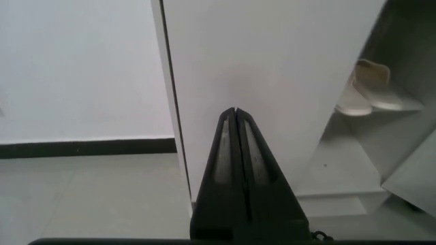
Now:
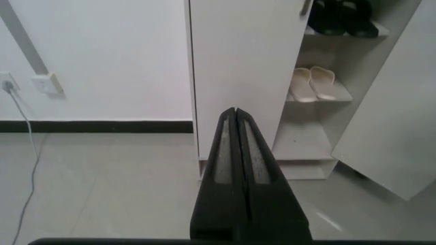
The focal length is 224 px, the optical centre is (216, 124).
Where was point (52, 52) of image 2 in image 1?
out of view
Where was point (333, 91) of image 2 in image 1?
[393, 97]
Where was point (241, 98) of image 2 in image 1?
[254, 114]
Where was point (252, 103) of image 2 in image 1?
[272, 121]
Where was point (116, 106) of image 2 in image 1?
[74, 122]
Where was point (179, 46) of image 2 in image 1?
[154, 34]
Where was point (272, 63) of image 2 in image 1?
[315, 50]
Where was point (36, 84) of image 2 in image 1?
out of view
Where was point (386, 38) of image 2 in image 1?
out of view
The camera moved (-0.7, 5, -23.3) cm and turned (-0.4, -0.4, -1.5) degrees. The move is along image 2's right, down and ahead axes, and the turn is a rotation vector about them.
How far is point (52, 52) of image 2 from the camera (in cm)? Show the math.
Same point in image 1: out of view, so can't triangulate
Estimated depth ≈ 71.0 cm
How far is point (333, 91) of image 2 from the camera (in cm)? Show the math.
Same point in image 1: (393, 97)
Lens distortion: small
Without the rotation = (393, 97) rotated by (0.4, 0.4, 1.5) degrees = (396, 100)
Disparity in x = 396 − 333 = 63 px
Pixels from centre = 396 − 216 = 180 px
Depth = (focal length × move right − pixels from centre × move ahead) ÷ disparity = (224 × (-0.7) − 180 × (-23.3)) ÷ 63 = (-156.8 − (-4194)) ÷ 63 = 4037.2 ÷ 63 = 64.1 cm
